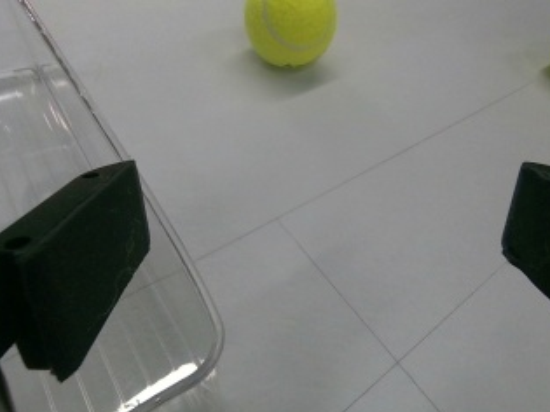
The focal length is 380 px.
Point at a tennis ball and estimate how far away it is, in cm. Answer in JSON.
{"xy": [290, 25], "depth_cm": 24.9}
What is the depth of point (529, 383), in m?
0.169
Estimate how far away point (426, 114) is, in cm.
28.4
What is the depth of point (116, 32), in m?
0.293
